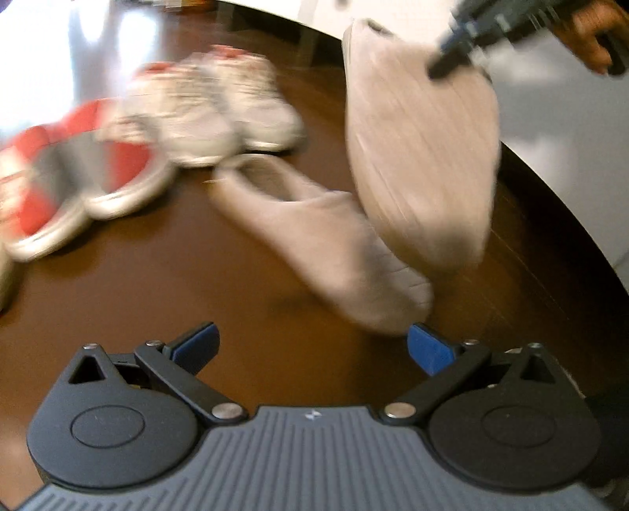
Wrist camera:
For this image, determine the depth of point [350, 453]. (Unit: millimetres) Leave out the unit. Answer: 47
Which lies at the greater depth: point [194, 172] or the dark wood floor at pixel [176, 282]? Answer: point [194, 172]
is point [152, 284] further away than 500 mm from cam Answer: No.
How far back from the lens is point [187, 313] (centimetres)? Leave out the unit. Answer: 25.7
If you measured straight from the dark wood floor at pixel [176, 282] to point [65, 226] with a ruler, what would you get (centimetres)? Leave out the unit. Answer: 15.2
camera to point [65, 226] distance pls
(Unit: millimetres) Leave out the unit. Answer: 235
